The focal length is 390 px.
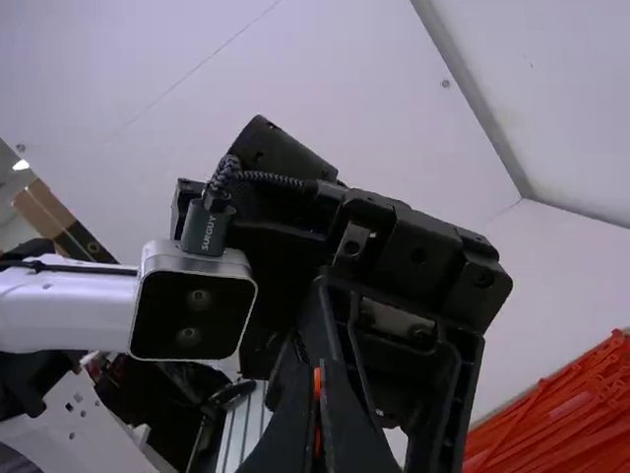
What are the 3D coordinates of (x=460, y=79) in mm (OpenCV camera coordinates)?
(288, -324, 768)

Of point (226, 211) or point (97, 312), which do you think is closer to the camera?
point (226, 211)

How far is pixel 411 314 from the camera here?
138mm

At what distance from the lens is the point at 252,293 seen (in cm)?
14.8

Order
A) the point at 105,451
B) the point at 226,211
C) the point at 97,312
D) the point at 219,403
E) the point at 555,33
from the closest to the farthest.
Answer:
1. the point at 226,211
2. the point at 97,312
3. the point at 105,451
4. the point at 555,33
5. the point at 219,403

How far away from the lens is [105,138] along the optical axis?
738mm

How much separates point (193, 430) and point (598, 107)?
229.6cm

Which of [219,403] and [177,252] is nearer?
[177,252]

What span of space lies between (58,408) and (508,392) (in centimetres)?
48.9

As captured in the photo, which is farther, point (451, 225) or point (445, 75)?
point (445, 75)

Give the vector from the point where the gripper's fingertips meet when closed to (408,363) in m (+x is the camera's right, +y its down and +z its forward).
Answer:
(0.032, 0.008, 0.041)

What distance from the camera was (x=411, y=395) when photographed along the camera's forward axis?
5.45 inches

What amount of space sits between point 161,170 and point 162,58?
0.207 m

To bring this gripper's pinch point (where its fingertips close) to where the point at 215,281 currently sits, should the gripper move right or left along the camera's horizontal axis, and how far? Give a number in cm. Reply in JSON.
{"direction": "left", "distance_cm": 3.7}

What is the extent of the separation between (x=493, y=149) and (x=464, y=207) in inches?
5.26

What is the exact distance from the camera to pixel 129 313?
0.260 meters

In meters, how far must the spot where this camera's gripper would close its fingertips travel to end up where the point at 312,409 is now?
0.025

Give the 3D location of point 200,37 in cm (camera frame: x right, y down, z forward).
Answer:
(-21.3, -37.3, 70.3)

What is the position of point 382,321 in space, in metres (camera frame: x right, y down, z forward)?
(0.024, 0.029, 0.139)

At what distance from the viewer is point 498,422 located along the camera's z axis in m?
0.456

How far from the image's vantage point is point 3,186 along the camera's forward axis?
2.351 meters

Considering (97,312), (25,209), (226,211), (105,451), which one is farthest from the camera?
(25,209)

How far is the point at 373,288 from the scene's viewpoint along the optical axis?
15.1 cm

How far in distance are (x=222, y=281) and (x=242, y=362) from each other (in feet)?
0.403

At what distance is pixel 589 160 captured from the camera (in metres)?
0.605

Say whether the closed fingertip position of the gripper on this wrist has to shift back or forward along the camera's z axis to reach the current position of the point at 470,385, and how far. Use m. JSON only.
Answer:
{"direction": "forward", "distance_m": 0.030}

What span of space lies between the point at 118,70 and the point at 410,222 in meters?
0.757
